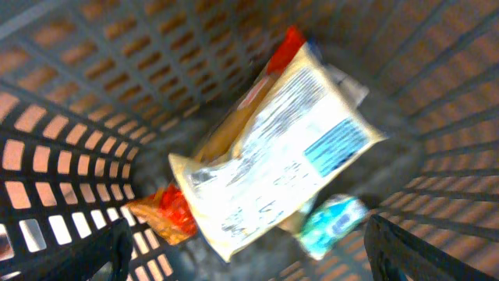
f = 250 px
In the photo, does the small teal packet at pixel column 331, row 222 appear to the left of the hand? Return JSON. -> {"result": false}
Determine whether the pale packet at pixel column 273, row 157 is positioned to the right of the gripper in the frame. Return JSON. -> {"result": true}
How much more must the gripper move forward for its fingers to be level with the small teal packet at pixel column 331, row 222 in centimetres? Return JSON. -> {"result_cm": 13.3}
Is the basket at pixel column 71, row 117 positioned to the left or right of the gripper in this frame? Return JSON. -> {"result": "left"}
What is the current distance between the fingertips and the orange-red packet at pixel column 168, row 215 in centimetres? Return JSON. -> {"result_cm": 21.0}
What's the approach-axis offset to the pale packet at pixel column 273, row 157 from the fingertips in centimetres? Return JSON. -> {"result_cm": 14.6}
